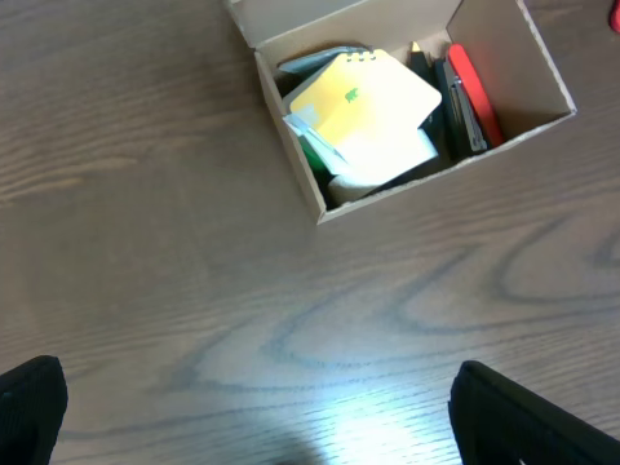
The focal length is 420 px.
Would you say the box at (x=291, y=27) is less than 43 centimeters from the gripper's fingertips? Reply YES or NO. YES.
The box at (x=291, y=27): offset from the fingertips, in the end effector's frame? 2.8 centimeters right, 7.3 centimeters up, 28.0 centimeters forward.
